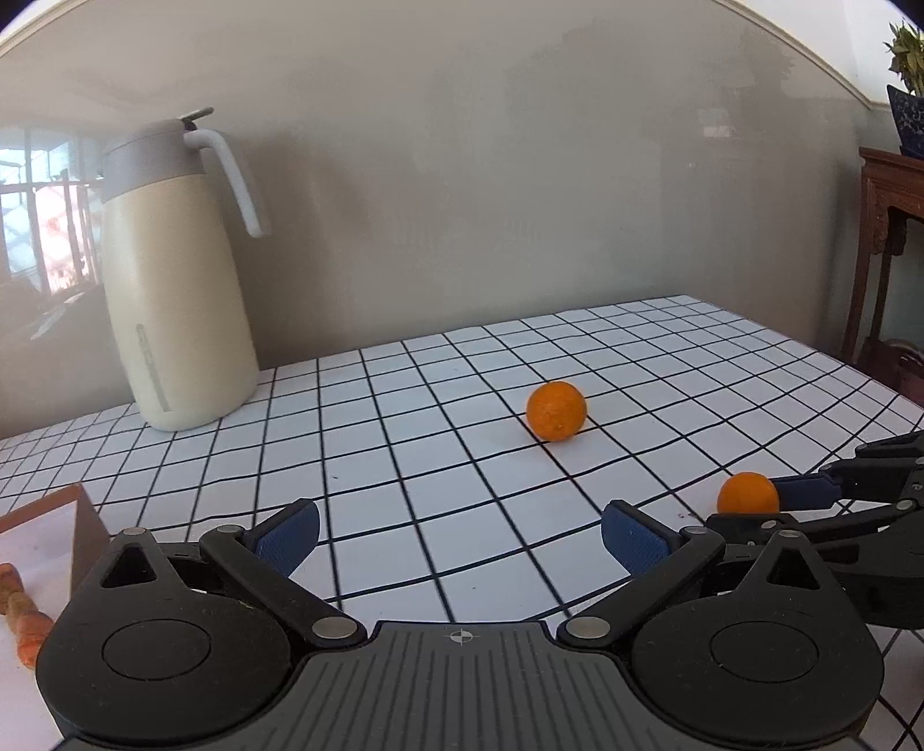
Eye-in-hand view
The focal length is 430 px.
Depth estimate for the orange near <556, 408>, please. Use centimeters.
Looks like 26.7 centimeters.
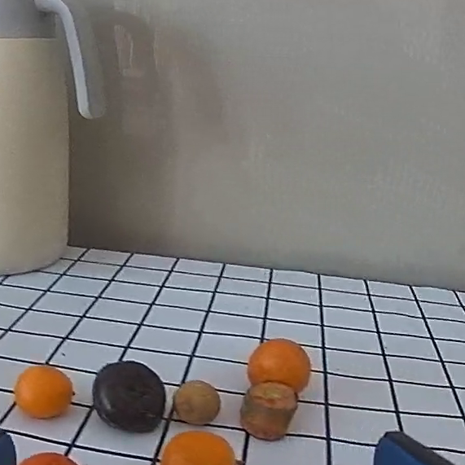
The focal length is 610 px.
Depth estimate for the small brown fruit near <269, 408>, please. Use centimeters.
Looks like 33.8 centimeters.
